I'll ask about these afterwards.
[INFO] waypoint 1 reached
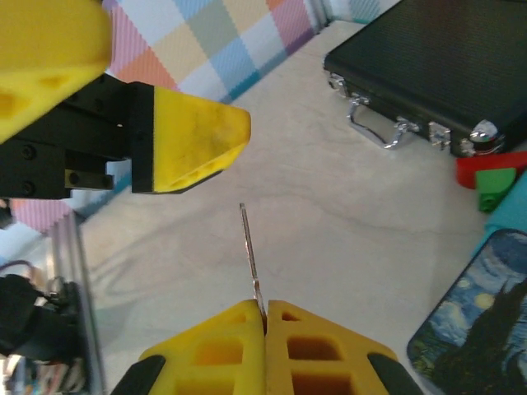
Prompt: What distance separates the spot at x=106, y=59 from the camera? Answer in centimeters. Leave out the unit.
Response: 7.5

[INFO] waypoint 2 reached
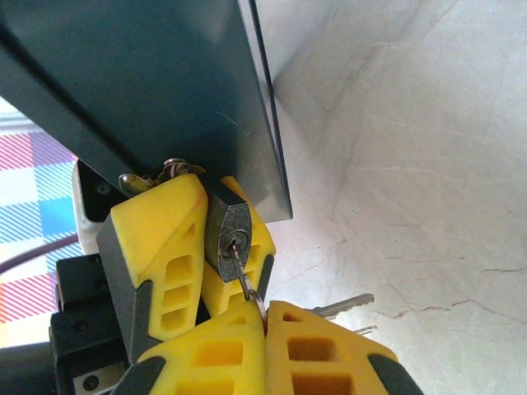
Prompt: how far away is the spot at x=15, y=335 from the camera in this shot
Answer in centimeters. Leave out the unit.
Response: 70.2

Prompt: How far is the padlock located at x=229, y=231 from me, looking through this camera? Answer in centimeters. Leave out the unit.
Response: 11.5

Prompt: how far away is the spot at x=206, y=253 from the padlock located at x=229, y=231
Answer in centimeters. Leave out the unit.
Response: 1.5

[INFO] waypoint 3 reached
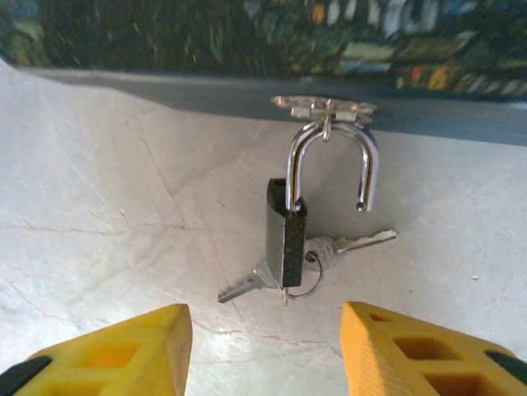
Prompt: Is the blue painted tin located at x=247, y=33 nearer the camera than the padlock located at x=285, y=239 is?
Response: Yes.

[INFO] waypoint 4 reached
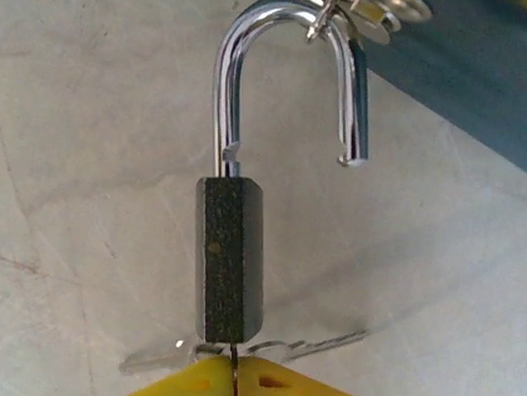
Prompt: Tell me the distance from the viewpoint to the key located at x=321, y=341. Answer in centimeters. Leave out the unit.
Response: 13.3

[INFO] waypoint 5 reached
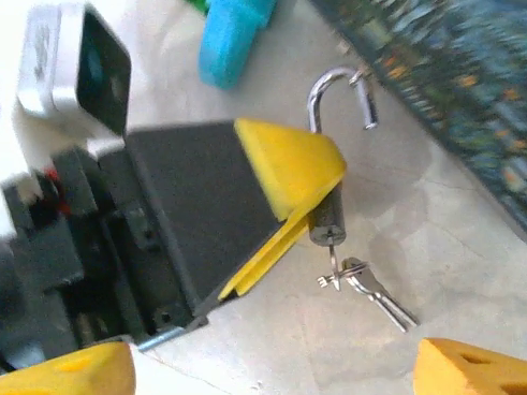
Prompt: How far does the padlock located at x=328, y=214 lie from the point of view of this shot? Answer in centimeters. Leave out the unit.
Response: 15.1

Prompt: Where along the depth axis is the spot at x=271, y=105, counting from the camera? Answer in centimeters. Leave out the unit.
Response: 21.0

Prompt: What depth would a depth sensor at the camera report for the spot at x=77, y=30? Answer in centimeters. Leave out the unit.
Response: 15.1

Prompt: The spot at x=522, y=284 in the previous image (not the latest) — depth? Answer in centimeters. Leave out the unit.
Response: 12.9

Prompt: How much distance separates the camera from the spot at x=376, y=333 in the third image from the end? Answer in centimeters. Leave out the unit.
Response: 7.1

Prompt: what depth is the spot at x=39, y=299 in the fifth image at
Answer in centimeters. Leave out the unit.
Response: 11.1

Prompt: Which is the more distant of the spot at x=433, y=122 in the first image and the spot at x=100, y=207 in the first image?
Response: spot at x=100, y=207 in the first image

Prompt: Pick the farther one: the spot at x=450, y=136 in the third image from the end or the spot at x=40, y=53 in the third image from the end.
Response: spot at x=450, y=136 in the third image from the end

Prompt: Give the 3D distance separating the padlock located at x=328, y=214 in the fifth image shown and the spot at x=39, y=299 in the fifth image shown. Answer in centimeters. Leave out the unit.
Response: 9.5

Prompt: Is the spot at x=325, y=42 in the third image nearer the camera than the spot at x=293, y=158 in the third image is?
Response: Yes.

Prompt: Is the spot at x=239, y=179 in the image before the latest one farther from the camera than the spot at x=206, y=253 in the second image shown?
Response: No.

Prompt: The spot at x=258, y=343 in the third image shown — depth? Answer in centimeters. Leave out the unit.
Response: 14.9

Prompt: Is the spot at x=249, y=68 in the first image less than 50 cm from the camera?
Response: No.

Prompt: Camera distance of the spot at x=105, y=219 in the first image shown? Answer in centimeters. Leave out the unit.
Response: 62.8

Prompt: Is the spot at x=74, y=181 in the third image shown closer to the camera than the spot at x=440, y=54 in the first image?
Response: Yes.

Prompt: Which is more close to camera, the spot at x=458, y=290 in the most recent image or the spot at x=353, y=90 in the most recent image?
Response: spot at x=458, y=290 in the most recent image

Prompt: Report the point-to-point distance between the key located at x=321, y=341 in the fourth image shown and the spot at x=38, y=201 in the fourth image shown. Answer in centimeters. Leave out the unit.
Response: 8.5

